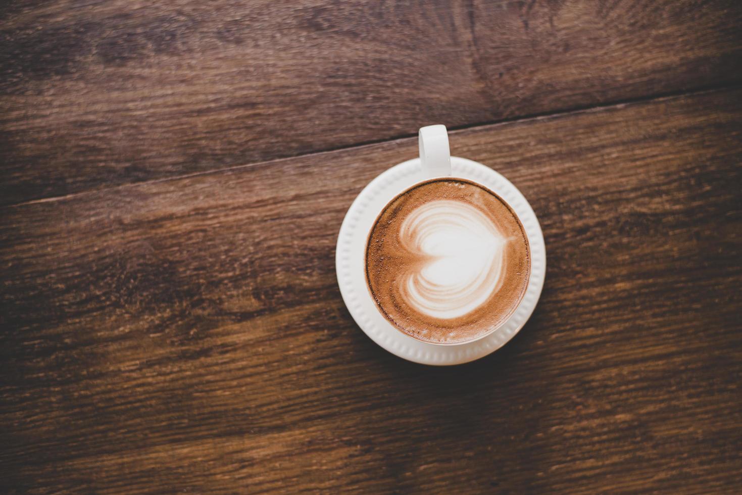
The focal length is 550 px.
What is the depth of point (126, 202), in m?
0.391
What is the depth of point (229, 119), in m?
0.389
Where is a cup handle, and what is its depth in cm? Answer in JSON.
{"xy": [435, 150], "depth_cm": 31.0}
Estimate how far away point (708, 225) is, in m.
0.389
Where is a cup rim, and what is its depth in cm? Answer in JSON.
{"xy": [512, 306], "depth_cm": 31.8}
